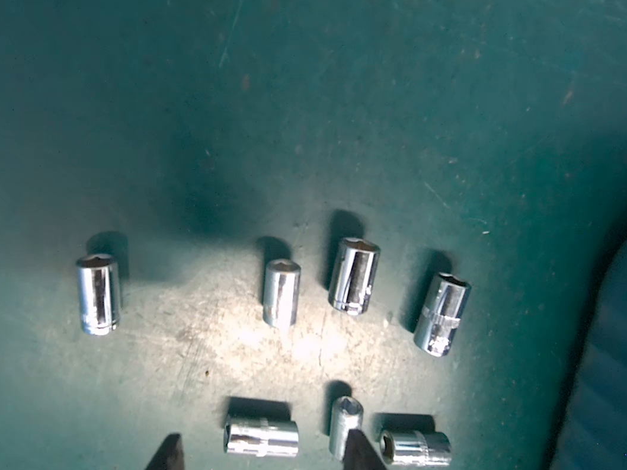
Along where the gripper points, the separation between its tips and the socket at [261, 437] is 1.1 in.
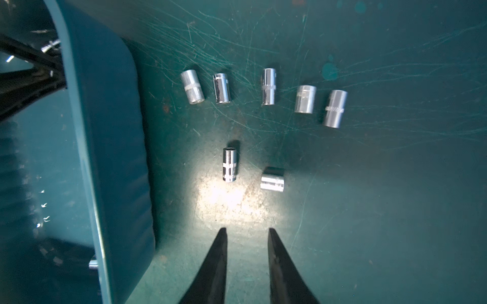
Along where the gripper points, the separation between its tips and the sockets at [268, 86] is 2.9 in.
